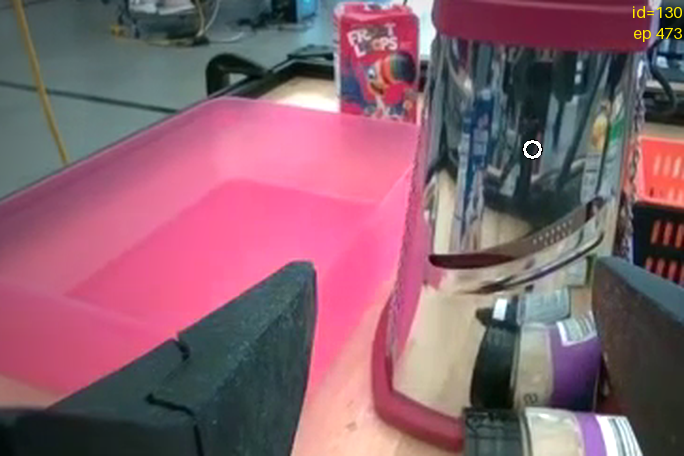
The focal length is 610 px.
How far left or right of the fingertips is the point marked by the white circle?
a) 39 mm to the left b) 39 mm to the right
b)
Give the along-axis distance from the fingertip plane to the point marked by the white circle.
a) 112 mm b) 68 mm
a)
